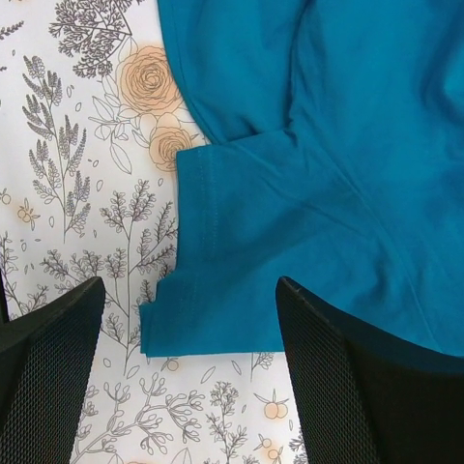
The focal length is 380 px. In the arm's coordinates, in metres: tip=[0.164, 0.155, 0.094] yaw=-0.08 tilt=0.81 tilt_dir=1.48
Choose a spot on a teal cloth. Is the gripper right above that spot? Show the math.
Teal cloth: at (348, 178)
Going straight down, the gripper lands at: (190, 260)
Error right in the image ~ 0.084 m
Error up in the image ~ 0.046 m
Image right, in the arm's axes = (cos(yaw), sin(yaw)) = (cos(-0.08), sin(-0.08)) = (0.997, -0.080)
Image up, in the arm's axes = (-sin(yaw), cos(yaw)) = (0.080, 0.997)
Move = error right * image right + error up * image up = 0.084 * (0.997, -0.080) + 0.046 * (0.080, 0.997) = (0.087, 0.039) m
New position = tip + move = (0.164, 0.155) + (0.087, 0.039) = (0.251, 0.194) m
Length of the move = sqrt(0.087**2 + 0.039**2) = 0.095 m
Lined up (within 0.02 m)? 0.095 >= 0.02, so no
